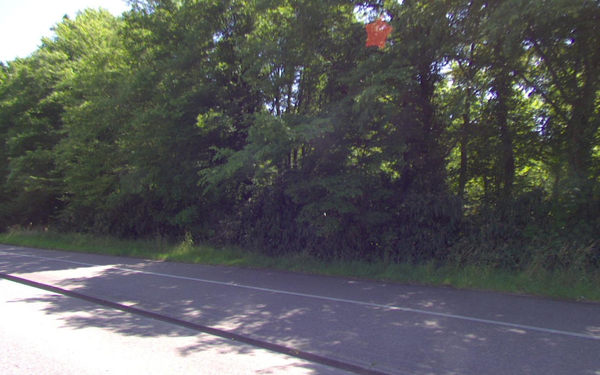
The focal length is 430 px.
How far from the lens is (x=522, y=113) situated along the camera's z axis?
13.5 m

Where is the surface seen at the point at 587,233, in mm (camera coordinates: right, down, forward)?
(6953, 1095, 10521)

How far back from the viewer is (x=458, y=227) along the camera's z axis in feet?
40.5

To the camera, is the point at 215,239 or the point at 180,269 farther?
the point at 215,239

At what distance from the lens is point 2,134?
34.8 m

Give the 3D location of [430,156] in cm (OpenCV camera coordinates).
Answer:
(408, -93, 1355)

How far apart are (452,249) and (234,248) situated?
864cm

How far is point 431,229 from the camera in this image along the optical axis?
12604mm

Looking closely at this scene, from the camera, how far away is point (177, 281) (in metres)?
10.6

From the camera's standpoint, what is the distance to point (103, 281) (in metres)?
10.8

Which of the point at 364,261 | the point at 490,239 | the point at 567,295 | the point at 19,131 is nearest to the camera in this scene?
the point at 567,295

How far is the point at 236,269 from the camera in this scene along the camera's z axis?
1223 cm

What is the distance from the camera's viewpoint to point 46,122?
2939 cm

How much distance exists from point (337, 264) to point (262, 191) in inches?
380

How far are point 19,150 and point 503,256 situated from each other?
31179 millimetres

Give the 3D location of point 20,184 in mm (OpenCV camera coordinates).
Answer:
(-16918, -193, 25389)

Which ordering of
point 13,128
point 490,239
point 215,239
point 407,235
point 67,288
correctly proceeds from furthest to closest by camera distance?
point 13,128 > point 215,239 > point 407,235 > point 490,239 > point 67,288

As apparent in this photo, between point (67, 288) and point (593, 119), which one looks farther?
point (593, 119)

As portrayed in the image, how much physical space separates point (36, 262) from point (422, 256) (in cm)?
1425

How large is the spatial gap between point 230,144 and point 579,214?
49.0ft

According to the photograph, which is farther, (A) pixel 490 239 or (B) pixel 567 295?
(A) pixel 490 239

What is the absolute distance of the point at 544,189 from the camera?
11.6 metres

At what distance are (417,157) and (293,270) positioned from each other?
619cm
